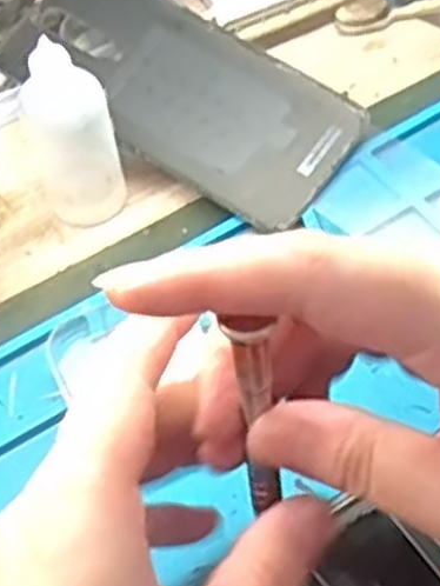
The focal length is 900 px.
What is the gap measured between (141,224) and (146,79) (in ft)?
0.229

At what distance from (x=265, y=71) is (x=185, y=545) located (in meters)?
0.228

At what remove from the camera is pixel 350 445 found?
218mm

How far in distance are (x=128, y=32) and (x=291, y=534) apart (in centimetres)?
27.5

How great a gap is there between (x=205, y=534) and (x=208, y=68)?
0.741 feet

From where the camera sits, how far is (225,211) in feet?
1.278

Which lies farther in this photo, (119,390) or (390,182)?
(390,182)

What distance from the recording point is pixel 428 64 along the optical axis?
44.5 cm

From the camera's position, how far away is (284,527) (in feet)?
0.740

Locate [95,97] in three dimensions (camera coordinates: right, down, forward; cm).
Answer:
(-5.0, -7.8, 36.9)

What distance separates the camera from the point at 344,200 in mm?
388

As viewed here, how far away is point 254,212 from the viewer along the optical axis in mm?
383

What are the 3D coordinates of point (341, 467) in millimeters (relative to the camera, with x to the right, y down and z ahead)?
(30, 43, 219)

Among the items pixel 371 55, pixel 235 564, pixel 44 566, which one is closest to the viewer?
pixel 44 566

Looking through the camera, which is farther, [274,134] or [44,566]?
[274,134]

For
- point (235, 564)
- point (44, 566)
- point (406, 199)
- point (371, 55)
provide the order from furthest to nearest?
point (371, 55) → point (406, 199) → point (235, 564) → point (44, 566)

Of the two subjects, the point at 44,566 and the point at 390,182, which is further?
the point at 390,182

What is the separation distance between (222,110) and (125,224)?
68 mm

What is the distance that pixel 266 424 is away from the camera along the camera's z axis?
0.226m

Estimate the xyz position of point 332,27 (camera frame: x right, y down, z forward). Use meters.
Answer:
(0.056, -0.132, 0.463)

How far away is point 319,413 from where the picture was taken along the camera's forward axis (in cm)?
22.2

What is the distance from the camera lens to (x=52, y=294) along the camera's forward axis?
0.374 metres

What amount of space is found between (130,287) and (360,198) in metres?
0.206
